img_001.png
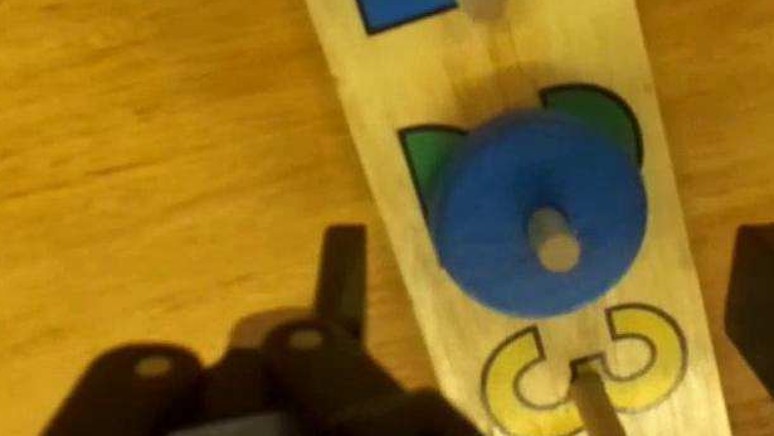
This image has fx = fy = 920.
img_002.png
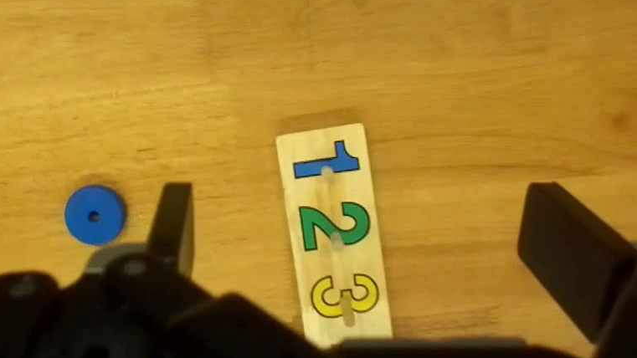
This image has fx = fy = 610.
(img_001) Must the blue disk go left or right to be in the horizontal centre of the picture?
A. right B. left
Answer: B
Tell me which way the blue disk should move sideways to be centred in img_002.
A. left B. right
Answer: B
